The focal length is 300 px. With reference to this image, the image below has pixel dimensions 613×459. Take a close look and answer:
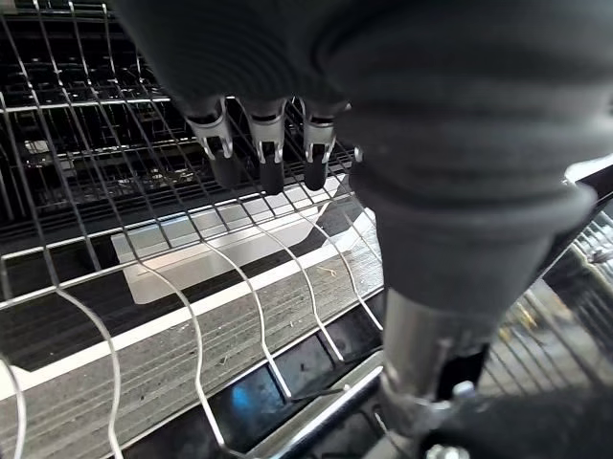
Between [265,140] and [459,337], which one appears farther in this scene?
[265,140]

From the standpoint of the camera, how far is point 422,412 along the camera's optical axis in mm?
97

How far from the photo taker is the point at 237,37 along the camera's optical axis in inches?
2.51

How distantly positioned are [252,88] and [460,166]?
0.055 m

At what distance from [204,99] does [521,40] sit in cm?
8.3

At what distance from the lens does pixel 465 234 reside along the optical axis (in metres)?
0.057

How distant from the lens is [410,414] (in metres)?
0.099

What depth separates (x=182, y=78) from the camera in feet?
0.248

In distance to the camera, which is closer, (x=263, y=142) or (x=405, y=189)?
(x=405, y=189)

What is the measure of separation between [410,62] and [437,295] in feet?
0.157

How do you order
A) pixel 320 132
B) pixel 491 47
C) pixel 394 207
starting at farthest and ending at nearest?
1. pixel 320 132
2. pixel 394 207
3. pixel 491 47

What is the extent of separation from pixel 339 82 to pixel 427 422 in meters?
0.104

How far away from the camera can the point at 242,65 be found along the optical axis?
0.071m

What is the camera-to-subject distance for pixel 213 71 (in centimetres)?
7.3

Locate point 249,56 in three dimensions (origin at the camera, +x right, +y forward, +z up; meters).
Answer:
(-0.014, 0.068, 0.043)

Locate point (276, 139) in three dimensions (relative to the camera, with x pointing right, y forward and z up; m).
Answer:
(-0.017, 0.151, 0.054)

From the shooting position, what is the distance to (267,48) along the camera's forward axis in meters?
0.064
